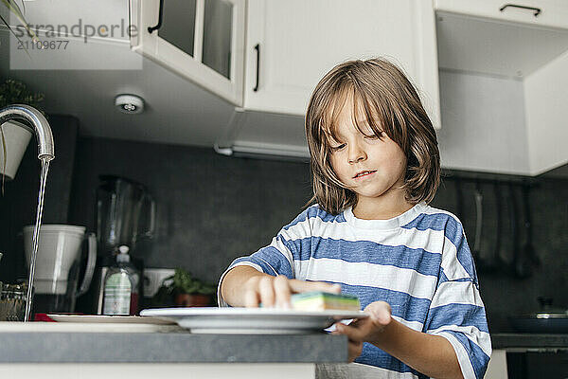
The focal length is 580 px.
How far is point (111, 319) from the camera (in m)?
0.683
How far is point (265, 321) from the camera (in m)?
0.489
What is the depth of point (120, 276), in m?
1.537
